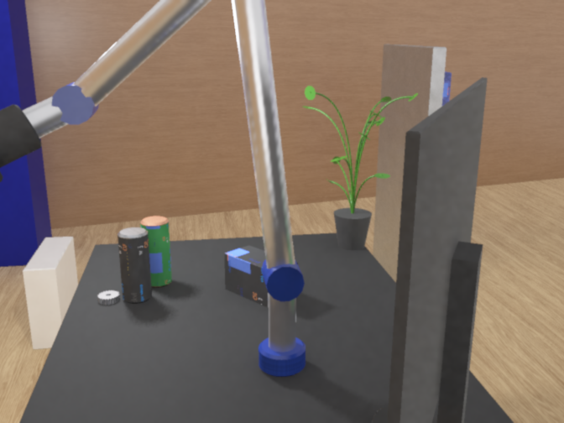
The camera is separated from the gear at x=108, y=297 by 43.5 inches.
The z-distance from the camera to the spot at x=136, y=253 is 42.3 inches.
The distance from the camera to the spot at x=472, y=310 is 22.1 inches.
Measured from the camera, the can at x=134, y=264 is 42.5 inches away.
